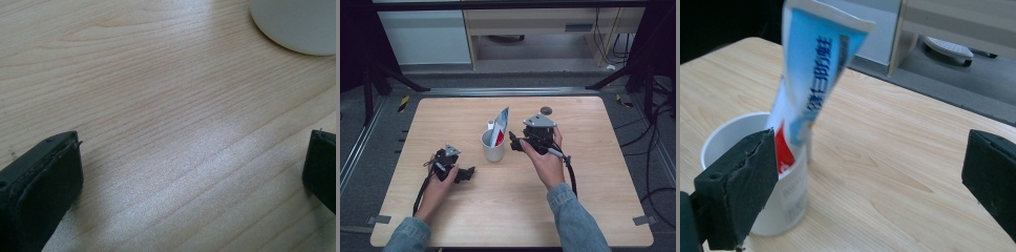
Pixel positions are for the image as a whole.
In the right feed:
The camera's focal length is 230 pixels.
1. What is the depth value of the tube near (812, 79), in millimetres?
Approximately 129 mm
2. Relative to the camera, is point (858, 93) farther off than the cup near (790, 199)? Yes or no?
Yes
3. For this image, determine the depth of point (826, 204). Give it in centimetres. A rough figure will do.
Approximately 25 cm
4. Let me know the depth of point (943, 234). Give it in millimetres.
Approximately 230 mm
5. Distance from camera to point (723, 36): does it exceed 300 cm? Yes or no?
No
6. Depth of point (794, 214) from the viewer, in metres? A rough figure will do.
Approximately 0.21 m
